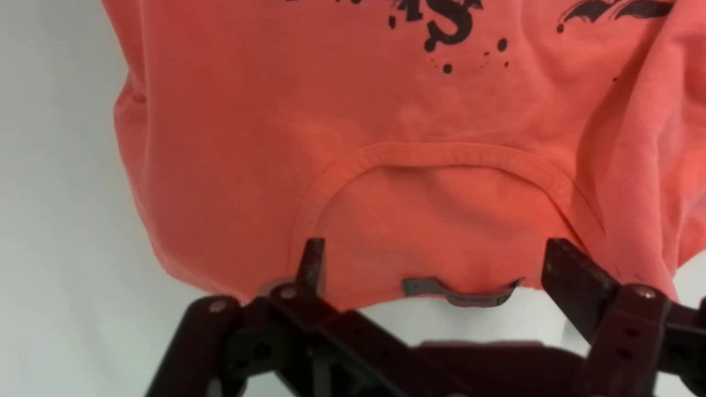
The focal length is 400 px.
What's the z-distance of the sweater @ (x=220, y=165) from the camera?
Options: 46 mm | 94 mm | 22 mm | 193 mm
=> 193 mm
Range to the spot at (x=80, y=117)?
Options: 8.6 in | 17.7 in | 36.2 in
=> 8.6 in
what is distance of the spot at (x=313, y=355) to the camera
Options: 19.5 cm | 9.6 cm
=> 9.6 cm
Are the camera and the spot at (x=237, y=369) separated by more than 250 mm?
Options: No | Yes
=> No
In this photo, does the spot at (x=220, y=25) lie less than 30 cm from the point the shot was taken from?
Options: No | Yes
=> Yes
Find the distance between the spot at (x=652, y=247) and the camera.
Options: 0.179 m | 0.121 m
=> 0.179 m
